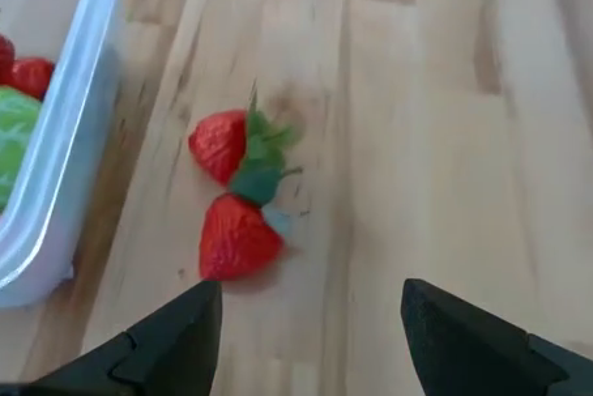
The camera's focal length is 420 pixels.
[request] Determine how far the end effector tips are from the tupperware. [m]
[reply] It measures 0.077 meters.
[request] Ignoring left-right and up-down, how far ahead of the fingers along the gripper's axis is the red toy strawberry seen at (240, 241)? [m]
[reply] Around 0.044 meters forward.
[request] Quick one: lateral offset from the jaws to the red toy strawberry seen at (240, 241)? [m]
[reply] Something like 0.025 meters to the left.
